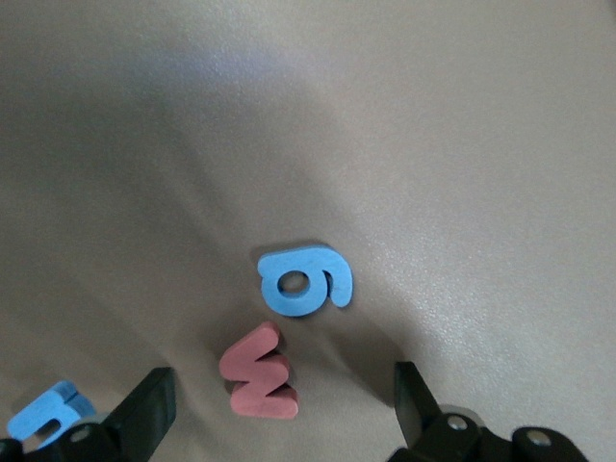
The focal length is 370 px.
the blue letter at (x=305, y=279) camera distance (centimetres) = 14.1
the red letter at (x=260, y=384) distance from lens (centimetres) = 13.7
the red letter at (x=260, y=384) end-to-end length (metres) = 0.032
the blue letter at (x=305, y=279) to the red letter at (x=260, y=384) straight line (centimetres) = 4.2
